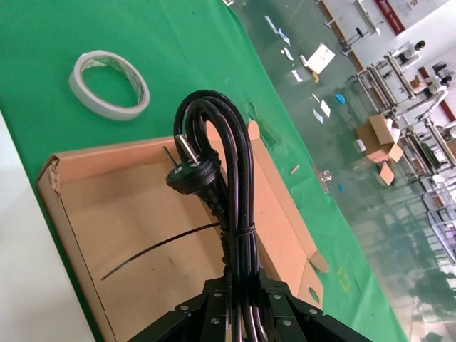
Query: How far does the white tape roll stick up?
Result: 15 mm
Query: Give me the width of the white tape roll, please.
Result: 90 mm
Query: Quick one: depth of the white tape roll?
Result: 299 mm
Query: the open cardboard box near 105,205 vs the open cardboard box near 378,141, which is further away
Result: the open cardboard box near 378,141
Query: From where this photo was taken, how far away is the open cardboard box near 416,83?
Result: 5561 mm
